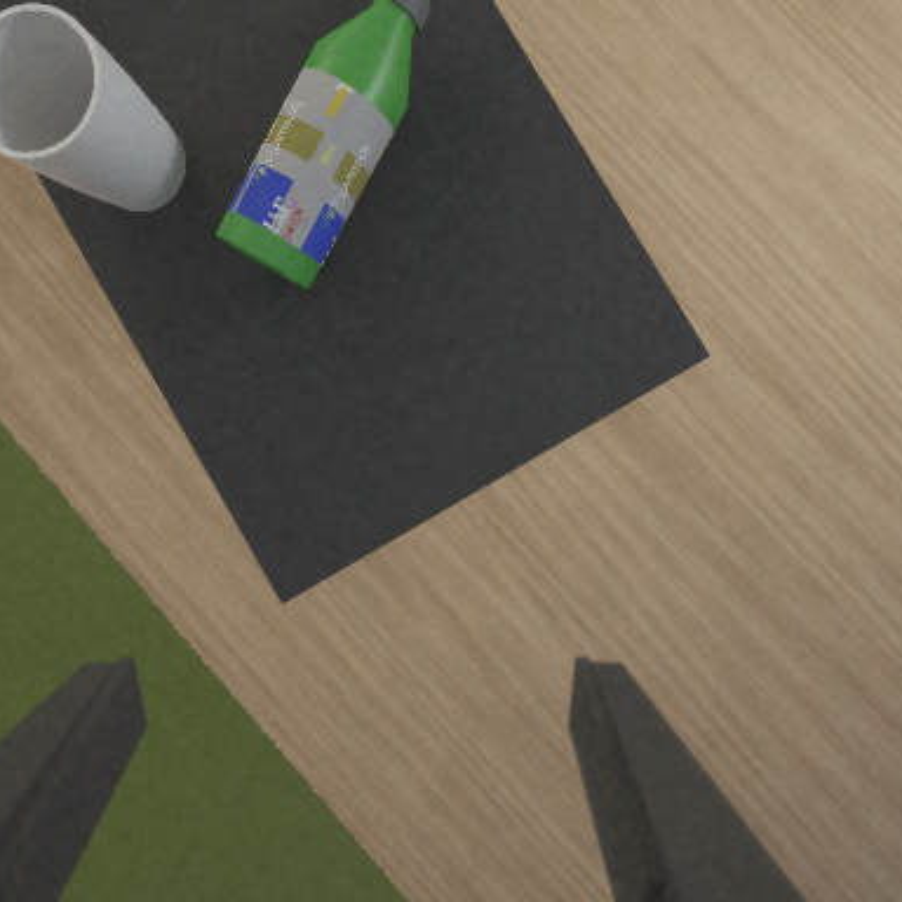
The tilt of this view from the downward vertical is 5°.
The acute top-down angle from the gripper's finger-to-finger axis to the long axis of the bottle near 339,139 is 60°.
